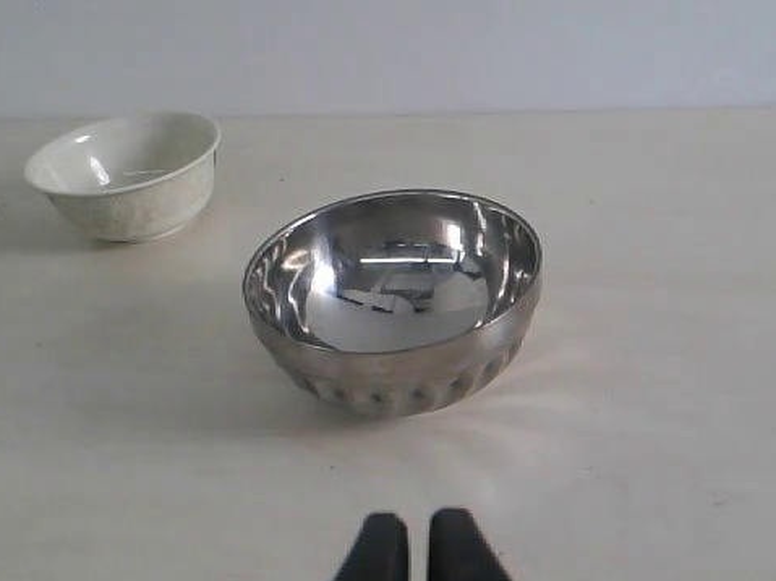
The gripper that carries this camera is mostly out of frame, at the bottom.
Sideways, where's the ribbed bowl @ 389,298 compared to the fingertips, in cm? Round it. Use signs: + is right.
-1

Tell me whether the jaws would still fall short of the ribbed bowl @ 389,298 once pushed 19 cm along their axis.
Yes

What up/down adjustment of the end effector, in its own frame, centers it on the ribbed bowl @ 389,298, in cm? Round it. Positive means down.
4

